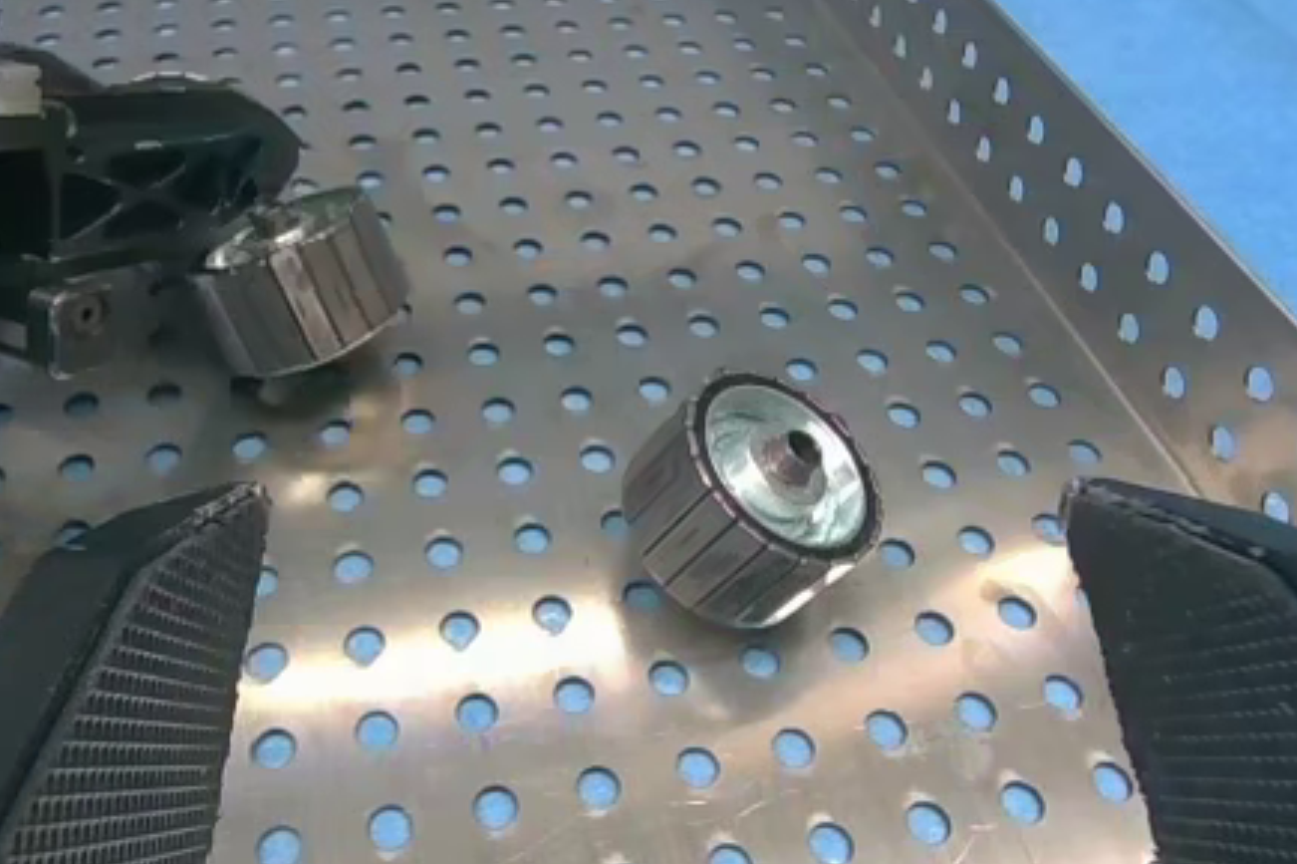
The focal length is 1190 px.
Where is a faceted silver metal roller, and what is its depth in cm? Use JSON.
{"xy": [751, 497], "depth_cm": 19.7}
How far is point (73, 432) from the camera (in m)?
0.236
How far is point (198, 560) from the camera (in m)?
0.088
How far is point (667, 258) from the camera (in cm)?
27.9
